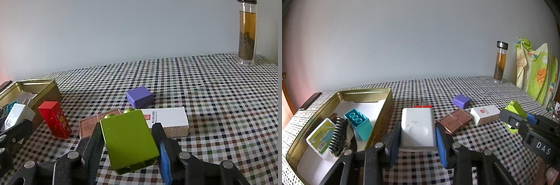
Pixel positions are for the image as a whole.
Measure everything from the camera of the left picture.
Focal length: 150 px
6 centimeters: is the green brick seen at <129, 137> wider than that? no
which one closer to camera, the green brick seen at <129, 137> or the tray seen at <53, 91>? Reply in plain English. I'd say the green brick.
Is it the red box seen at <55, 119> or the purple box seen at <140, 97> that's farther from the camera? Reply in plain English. The purple box is the more distant one.
